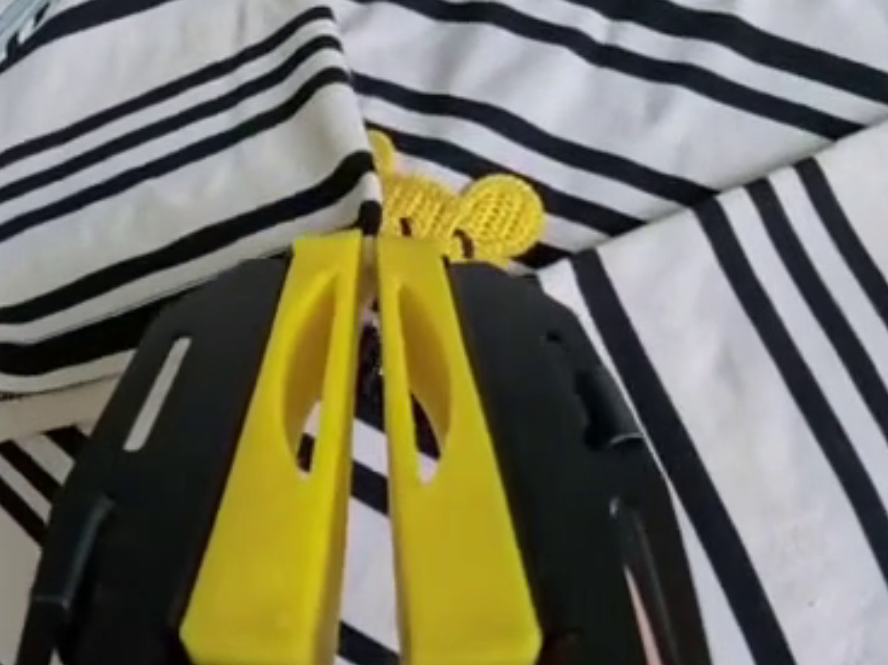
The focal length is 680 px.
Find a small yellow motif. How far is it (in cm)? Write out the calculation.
Position in the image: (497, 218)
Opposite edges: (381, 183), (540, 234)
Span in pixels = √((540 - 381)² + (234 - 183)²) = 167 px
Actual span ≈ 4.8 cm
Distance from the camera = focal length · actual span / span in pixels = 680 · 4.8 / 167 = 19.5 cm
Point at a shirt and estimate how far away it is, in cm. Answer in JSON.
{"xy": [860, 194], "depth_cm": 15.9}
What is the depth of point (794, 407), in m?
0.148
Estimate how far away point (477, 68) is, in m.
0.209
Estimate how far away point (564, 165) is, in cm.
19.1
